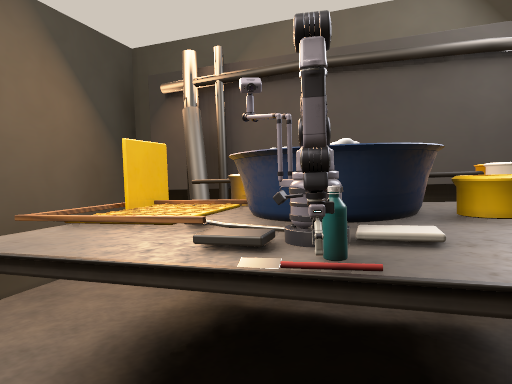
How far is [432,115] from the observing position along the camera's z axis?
304.8cm

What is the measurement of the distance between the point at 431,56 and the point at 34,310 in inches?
148.61

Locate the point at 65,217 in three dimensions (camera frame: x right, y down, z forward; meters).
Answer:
(-0.929, 0.124, 1.663)

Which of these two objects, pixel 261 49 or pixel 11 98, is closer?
pixel 11 98

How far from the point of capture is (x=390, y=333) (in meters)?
1.967

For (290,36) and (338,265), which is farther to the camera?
(290,36)

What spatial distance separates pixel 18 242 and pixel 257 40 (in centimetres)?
328.3

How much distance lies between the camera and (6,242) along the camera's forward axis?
1.245 m

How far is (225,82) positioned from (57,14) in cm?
172.8

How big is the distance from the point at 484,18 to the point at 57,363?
417.2cm

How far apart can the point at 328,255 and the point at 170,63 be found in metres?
3.944

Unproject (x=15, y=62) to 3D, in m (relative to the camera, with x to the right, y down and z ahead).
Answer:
(-2.054, -1.106, 2.913)

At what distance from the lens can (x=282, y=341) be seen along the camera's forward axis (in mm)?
1915

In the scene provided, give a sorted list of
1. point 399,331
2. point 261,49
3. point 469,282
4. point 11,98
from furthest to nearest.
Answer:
1. point 261,49
2. point 11,98
3. point 399,331
4. point 469,282

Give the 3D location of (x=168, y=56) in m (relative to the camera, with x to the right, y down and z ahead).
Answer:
(-1.068, -1.654, 4.164)

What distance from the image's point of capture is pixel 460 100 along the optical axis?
2.972 metres

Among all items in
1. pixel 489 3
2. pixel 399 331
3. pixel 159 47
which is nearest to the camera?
pixel 399 331

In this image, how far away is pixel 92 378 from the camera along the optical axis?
1616mm

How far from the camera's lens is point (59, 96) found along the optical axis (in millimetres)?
3318

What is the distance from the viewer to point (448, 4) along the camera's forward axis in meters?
3.177

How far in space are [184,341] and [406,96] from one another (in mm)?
2736

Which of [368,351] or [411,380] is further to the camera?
[368,351]

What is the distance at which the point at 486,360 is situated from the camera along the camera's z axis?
1.658m
